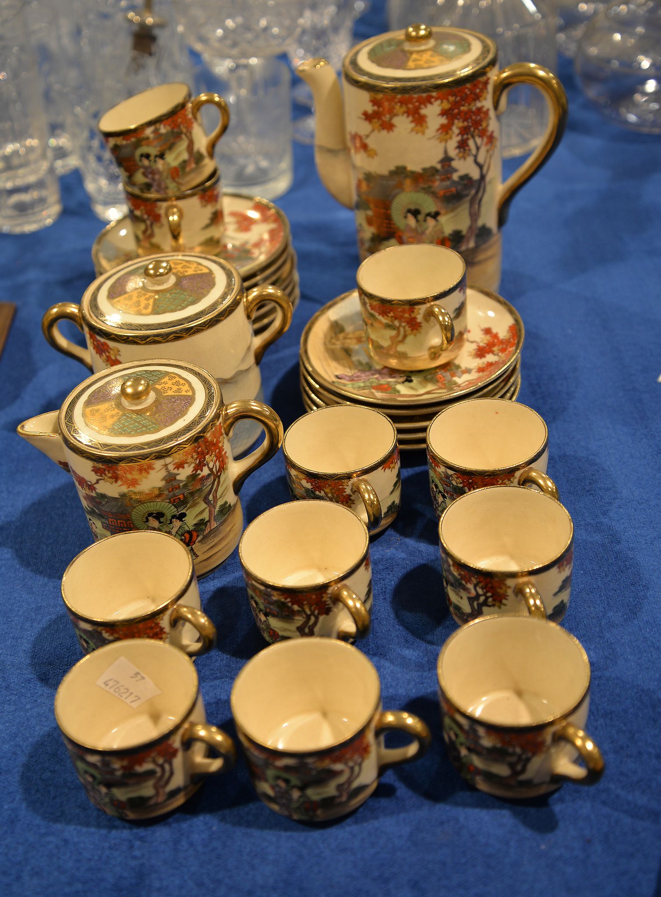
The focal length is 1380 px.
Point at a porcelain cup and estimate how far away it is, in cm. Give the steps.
Pixel: (317, 729)
Endpoints: (260, 651), (368, 796)
Apparent size = √((368 − 260)² + (796 − 651)²) = 181 px
Physical size ≈ 7.5 cm
Distance = focal length × physical size ÷ apparent size = 1380 × 7.5 ÷ 181 = 57.2 cm
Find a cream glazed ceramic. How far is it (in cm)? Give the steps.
Pixel: (426, 140)
Endpoints: (367, 40), (499, 280)
Apparent size = √((499 − 367)² + (280 − 40)²) = 274 px
Physical size ≈ 14.8 cm
Distance = focal length × physical size ÷ apparent size = 1380 × 14.8 ÷ 274 = 74.5 cm
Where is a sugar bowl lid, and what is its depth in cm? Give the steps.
Pixel: (161, 297)
Endpoints: (83, 311), (240, 283)
Apparent size = √((240 − 83)² + (311 − 283)²) = 159 px
Physical size ≈ 8.1 cm
Distance = focal length × physical size ÷ apparent size = 1380 × 8.1 ÷ 159 = 70.3 cm
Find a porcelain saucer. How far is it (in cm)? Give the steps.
Pixel: (406, 387)
Endpoints: (300, 361), (519, 348)
Apparent size = √((519 − 300)² + (361 − 348)²) = 219 px
Physical size ≈ 11.8 cm
Distance = focal length × physical size ÷ apparent size = 1380 × 11.8 ÷ 219 = 74.4 cm
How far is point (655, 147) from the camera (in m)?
0.982
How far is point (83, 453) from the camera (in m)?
0.624
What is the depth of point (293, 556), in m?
0.658
